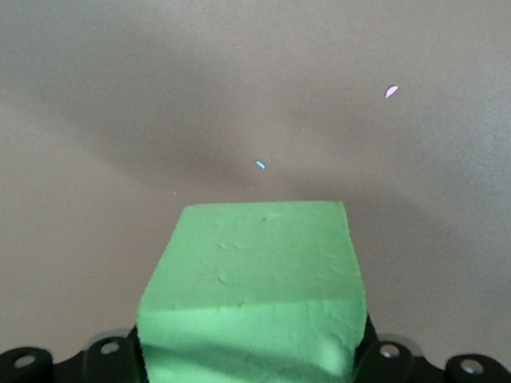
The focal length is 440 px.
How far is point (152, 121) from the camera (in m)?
0.273
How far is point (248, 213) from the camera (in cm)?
15.6
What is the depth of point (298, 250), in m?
0.134
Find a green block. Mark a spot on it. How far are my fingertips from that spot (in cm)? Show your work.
Where the fingertips would meet: at (260, 322), depth ≈ 16.4 cm
Green block: at (253, 312), depth ≈ 11.2 cm
Forward = object depth - fingertip depth = 11.2 - 16.4 = -5.2 cm
Right of the fingertips ≈ 0.2 cm
Down from the fingertips ≈ -2.2 cm
Straight-line distance = sqrt(forward^2 + right^2 + down^2) = sqrt((-5.2)^2 + 0.2^2 + (-2.2)^2) = 5.6 cm
